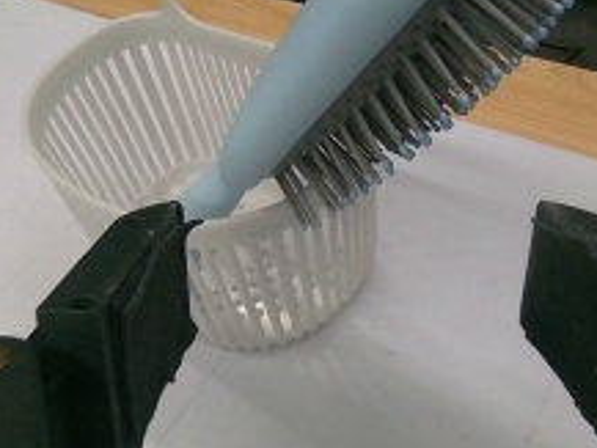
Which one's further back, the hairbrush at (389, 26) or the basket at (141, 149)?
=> the basket
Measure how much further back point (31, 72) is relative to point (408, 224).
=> ~13.4cm
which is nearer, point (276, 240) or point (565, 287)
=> point (565, 287)
